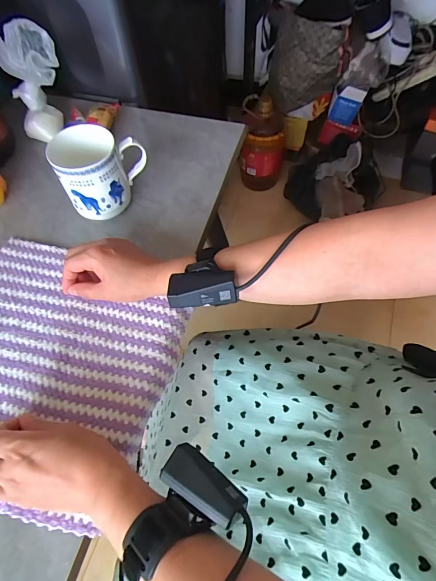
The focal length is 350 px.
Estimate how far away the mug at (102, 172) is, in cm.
47.3
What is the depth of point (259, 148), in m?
1.142
